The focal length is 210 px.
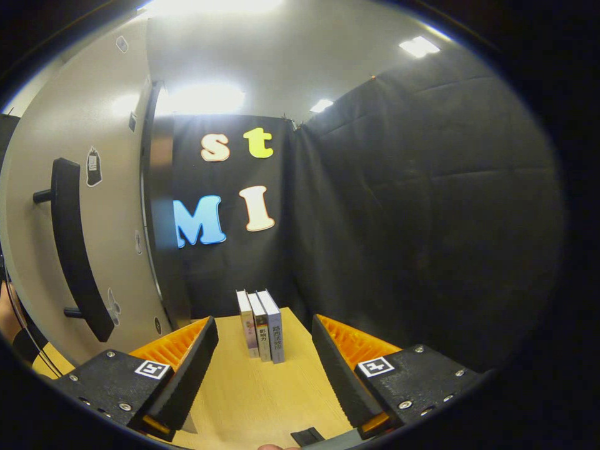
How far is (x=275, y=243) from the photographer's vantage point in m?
1.08

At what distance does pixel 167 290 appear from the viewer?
1.244 ft

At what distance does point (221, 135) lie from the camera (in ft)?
3.78

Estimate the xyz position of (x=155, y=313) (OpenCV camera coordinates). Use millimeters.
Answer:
(-281, 207, 287)

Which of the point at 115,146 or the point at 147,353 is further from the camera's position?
the point at 115,146

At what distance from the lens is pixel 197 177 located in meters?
1.00

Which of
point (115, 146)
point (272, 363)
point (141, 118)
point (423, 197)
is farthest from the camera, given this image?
point (423, 197)

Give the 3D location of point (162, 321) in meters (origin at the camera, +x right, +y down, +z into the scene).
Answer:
(-0.288, 0.244, 0.309)

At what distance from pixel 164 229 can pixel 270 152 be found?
3.318 ft

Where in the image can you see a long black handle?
(72,249)

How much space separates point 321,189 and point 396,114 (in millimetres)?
603

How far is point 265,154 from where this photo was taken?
123.9cm

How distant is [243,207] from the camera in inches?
42.06

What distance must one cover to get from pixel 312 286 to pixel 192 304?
0.64 metres

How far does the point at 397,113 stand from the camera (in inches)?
24.09

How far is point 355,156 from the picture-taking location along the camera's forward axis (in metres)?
0.86

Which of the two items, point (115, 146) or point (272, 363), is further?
point (272, 363)

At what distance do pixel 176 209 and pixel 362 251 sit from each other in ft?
3.10

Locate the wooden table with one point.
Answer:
[262,394]
